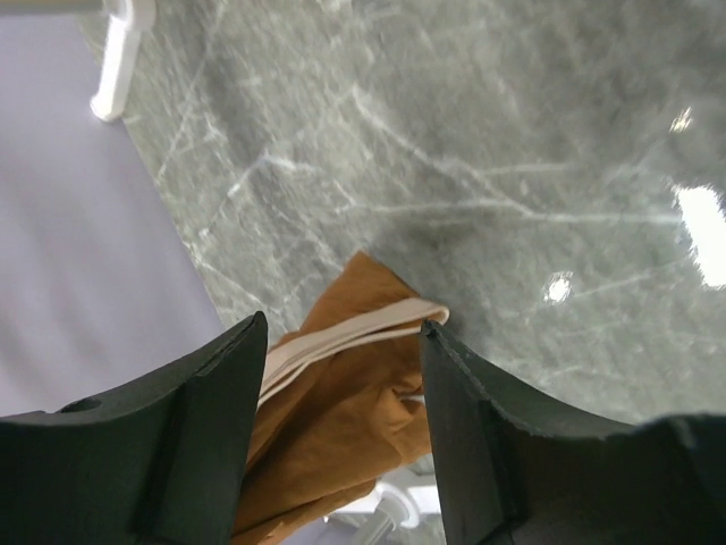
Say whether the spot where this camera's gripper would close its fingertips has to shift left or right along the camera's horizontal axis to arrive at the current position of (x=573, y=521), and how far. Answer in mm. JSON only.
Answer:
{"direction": "right", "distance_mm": 30}

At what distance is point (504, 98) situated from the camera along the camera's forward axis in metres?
0.254

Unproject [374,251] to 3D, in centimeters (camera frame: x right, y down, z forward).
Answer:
(1.1, -2.0, 37.3)

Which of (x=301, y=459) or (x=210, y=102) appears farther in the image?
(x=210, y=102)

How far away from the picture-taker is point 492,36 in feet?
0.806

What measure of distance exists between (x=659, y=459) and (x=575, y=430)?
0.088 feet

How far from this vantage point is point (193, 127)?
0.485m

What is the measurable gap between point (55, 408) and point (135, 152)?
340mm

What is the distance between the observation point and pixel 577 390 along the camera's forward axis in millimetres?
297

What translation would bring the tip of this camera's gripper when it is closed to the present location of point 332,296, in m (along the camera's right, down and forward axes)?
(-0.016, -0.001, 0.199)

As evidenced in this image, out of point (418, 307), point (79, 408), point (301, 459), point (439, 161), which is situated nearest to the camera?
point (79, 408)

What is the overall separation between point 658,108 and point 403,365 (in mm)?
218

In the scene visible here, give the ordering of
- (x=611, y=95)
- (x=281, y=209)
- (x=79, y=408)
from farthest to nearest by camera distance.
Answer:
(x=281, y=209) > (x=611, y=95) > (x=79, y=408)

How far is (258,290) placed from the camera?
530 mm

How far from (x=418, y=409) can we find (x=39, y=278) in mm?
483

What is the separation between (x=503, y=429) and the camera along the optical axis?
0.067 meters

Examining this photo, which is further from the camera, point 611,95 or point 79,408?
point 611,95

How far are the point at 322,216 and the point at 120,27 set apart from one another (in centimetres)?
30.3

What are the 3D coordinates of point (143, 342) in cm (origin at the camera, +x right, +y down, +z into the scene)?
(-28.9, 8.9, 58.6)

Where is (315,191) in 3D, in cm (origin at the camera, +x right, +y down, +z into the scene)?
(-4.0, -7.4, 39.3)

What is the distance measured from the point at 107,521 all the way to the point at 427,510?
43.5 cm

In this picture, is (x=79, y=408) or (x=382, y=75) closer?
(x=79, y=408)

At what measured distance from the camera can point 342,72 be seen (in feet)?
1.059

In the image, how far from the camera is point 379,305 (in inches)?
13.57

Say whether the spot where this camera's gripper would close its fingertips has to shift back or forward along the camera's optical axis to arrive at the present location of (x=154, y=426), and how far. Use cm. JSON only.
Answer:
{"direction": "back", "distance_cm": 7.9}

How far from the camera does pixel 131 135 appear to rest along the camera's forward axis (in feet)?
1.957

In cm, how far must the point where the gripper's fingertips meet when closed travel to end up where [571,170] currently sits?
17.4
